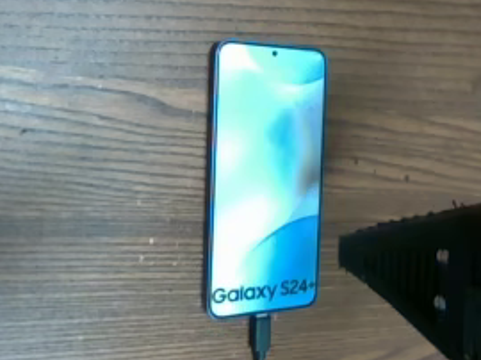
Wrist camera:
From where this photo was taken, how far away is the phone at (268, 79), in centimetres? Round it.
34 centimetres
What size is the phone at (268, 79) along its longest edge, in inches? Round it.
6 inches
